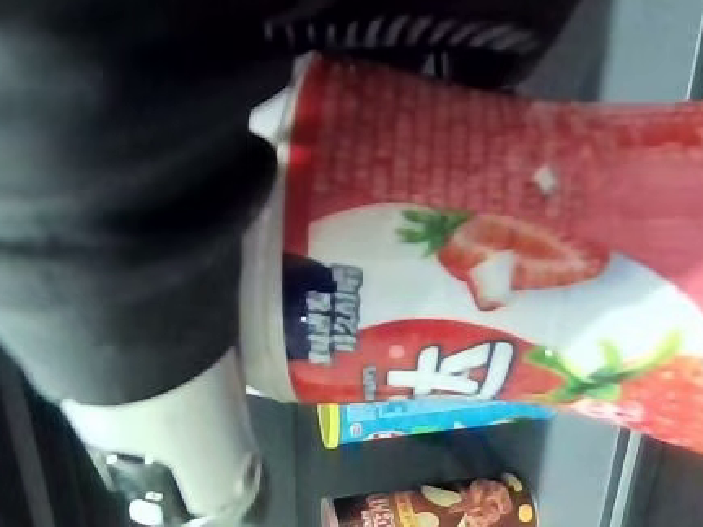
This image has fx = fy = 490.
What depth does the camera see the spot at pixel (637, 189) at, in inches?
3.1 inches
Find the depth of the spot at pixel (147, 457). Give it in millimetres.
72 millimetres
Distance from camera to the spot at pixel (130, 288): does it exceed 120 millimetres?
No
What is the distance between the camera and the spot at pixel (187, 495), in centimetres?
7.7 centimetres
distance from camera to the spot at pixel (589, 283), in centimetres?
7.7 centimetres
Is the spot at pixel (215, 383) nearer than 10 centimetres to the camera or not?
Yes
